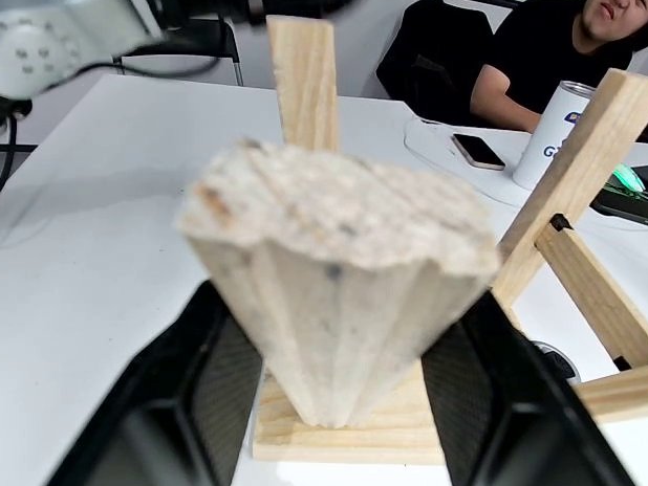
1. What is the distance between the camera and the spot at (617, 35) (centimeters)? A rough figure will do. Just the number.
83
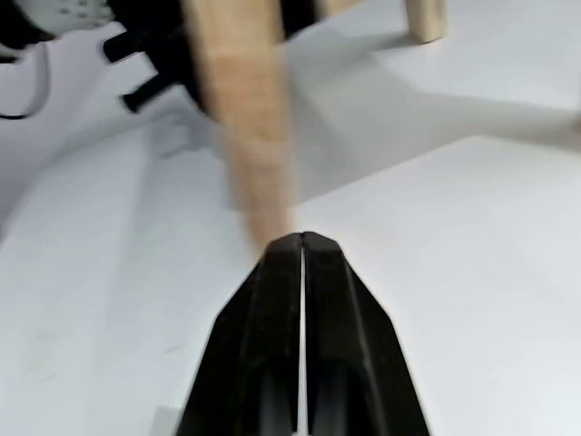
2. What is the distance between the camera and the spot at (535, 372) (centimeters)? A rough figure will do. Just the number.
9
